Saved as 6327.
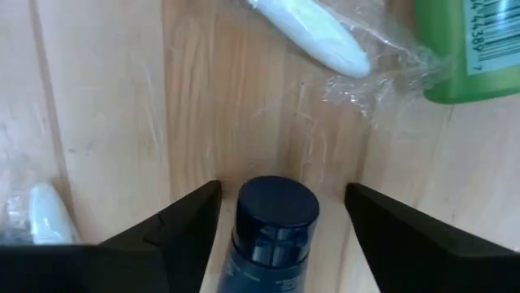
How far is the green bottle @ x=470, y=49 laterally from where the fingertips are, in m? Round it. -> 0.04 to the right
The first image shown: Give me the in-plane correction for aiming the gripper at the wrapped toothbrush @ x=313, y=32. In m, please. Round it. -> 0.00 to the right and 0.06 up
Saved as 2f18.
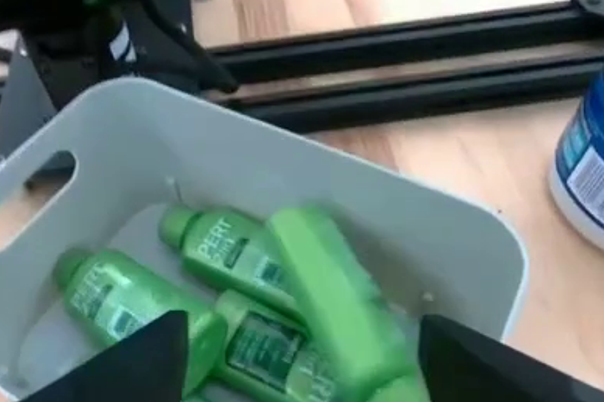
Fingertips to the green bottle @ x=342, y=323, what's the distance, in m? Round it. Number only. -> 0.08
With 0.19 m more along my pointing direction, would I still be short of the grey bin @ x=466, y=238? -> no
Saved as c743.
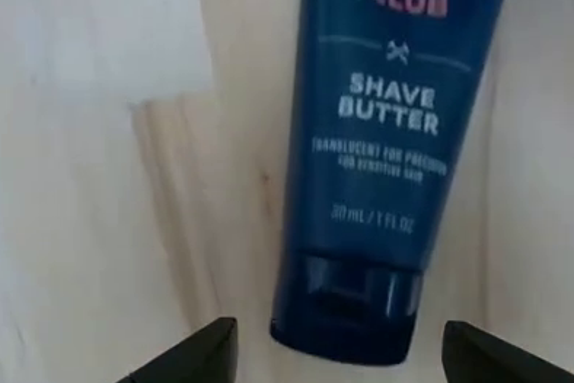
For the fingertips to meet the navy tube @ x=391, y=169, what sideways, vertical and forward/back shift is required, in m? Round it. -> 0.01 to the right, 0.04 up and 0.01 back
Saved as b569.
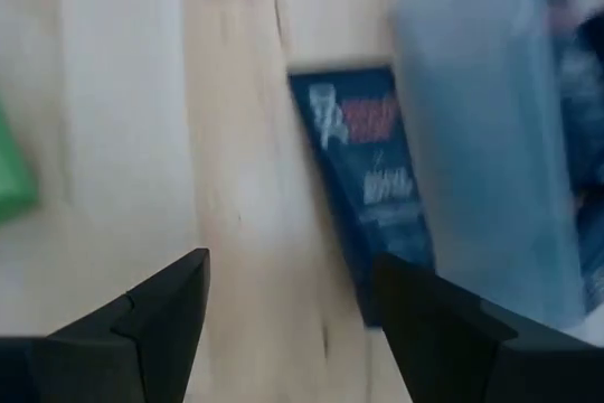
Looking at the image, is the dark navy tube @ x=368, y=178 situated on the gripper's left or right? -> right
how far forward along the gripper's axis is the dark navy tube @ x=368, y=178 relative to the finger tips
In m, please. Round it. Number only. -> 0.03
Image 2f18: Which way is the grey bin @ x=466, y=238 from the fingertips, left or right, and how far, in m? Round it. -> 0.07 to the right
